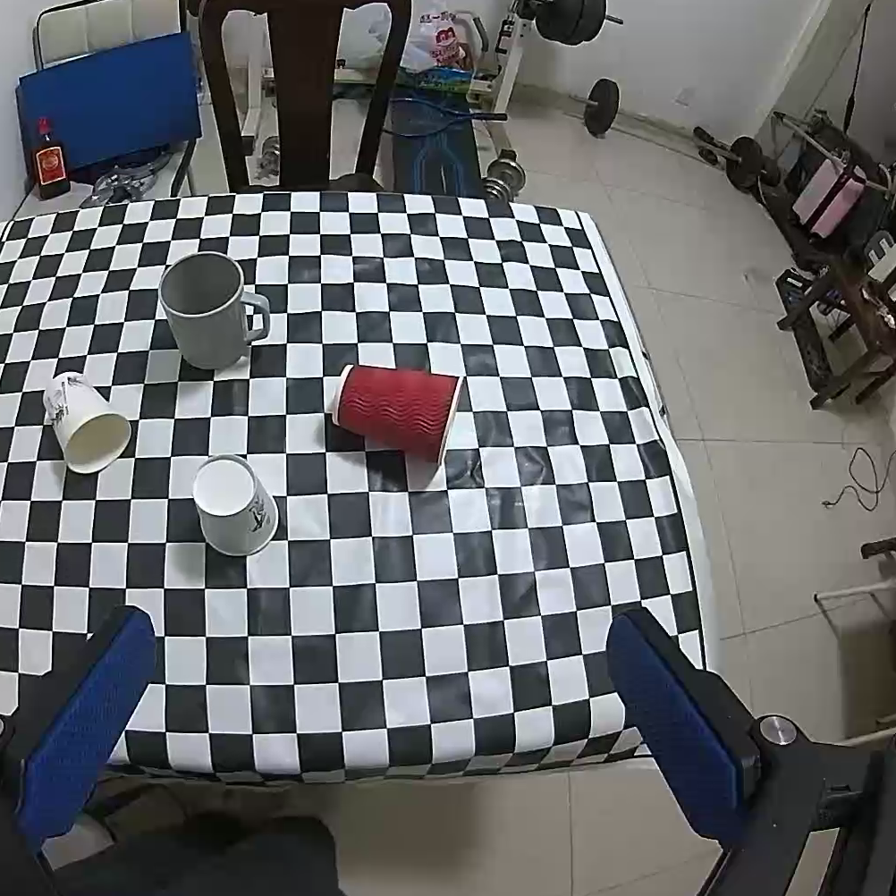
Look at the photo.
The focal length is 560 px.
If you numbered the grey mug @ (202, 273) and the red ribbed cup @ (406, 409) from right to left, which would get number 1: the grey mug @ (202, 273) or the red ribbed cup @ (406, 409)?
the red ribbed cup
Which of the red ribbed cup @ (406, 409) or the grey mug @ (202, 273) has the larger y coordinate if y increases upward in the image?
the grey mug
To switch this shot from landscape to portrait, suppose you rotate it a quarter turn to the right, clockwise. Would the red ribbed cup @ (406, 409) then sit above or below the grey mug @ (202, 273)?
below
